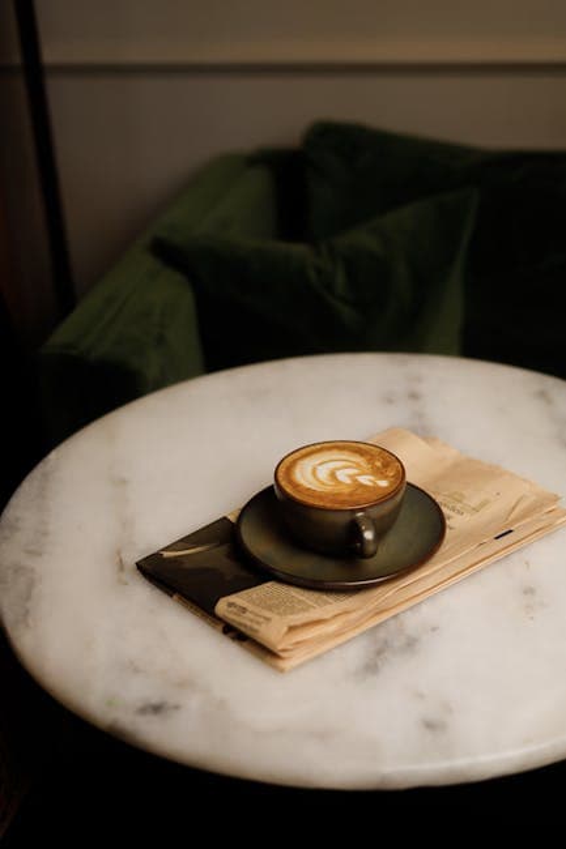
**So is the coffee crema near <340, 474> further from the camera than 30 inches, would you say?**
Yes

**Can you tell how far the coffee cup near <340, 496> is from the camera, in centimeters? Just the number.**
104.9

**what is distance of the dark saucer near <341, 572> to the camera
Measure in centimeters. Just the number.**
103.1

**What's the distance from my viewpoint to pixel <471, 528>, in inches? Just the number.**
42.7

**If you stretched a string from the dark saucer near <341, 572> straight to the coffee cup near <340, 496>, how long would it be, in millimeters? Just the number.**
58

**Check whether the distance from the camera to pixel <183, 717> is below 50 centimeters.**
No

